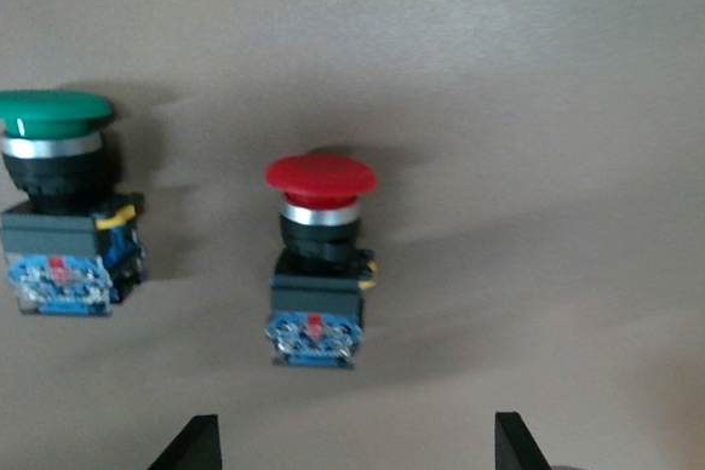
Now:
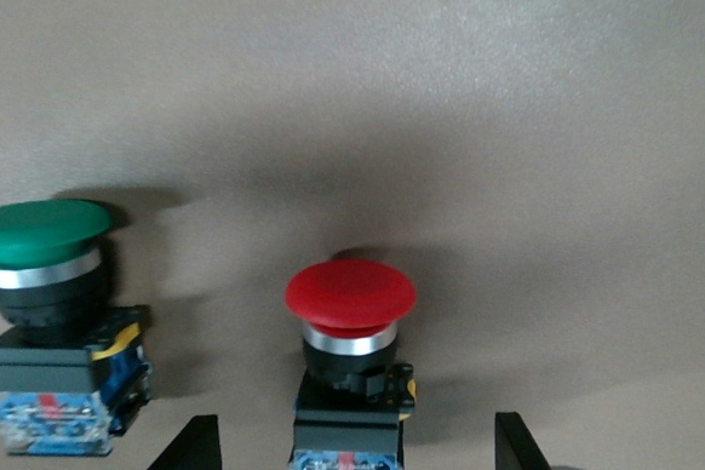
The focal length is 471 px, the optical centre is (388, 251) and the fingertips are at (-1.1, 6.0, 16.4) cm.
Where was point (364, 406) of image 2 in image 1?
[331, 273]
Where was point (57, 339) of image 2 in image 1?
[65, 209]
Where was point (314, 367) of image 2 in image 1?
[289, 239]
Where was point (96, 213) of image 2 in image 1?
[98, 101]
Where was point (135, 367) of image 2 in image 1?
[130, 247]
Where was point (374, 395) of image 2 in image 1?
[339, 263]
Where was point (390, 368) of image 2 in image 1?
[354, 250]
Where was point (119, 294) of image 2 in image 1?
[116, 182]
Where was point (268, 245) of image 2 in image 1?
[251, 142]
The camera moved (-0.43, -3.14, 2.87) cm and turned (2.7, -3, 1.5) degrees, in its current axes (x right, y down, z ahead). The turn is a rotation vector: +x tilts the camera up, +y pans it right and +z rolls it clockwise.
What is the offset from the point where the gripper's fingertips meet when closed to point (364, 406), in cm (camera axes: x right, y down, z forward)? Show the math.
In image 1: (331, 273)
Lens distortion: small
Without the rotation = (331, 273) rotated by (-2.7, 3, -1.5) degrees = (357, 296)
Disparity in y = 296 − 406 = -110 px
Pixels from centre = 296 − 251 = 45 px
Depth = (focal length × move down − pixels from centre × move ahead) / disparity = (471 × (-3.14) − 45 × 2.87) / (-110) = (-1478.94 − 129.15) / (-110) = -1608.09 / (-110) = 14.6 cm
Right of the camera = (x − centre x) × depth / focal length = (364 − 388) × 14.6 / 471 = -0.7 cm
Down from the camera = (y − centre y) × depth / focal length = (406 − 251) × 14.6 / 471 = 4.8 cm
Offset = (right, down, depth) − fingertips = (-0.7, 4.8, 14.6) − (-1.1, 6.0, 16.4) = (0.4, -1.2, -1.8) cm
Would the fingertips close on that exact spot? maybe
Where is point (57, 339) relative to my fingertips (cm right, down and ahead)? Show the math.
In image 1: (65, 209)
Lens distortion: small
Without the rotation = (65, 209) rotated by (-2.7, 3, -1.5) degrees = (100, 240)
Disparity in y = 240 − 339 = -99 px
Pixels from centre = 240 − 251 = -11 px
Depth = (focal length × move down − pixels from centre × move ahead) / disparity = (471 × (-3.14) − (-11) × 2.87) / (-99) = (-1478.94 − (-31.57)) / (-99) = -1447.37 / (-99) = 14.6 cm
Right of the camera ≈ -10.4 cm
Down from the camera ≈ 2.8 cm
Offset = (right, down, depth) − fingertips = (-10.4, 2.8, 14.6) − (-1.1, 6.0, 16.4) = (-9.3, -3.2, -1.8) cm
Would the fingertips close on that exact spot? no
